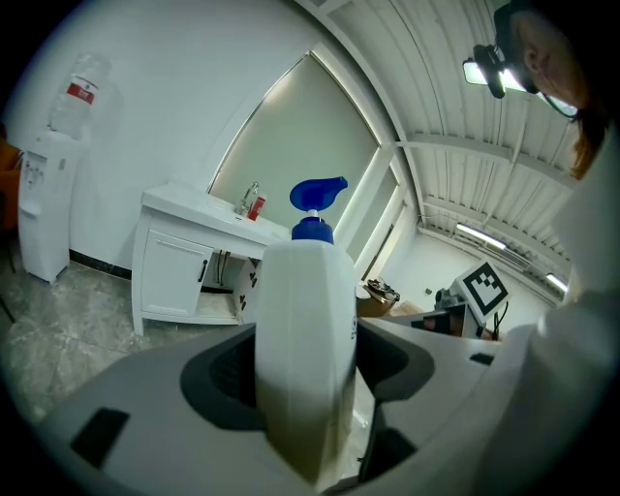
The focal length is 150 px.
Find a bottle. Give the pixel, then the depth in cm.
(306,329), 7.5 cm
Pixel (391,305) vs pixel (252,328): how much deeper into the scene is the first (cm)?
226.0 cm
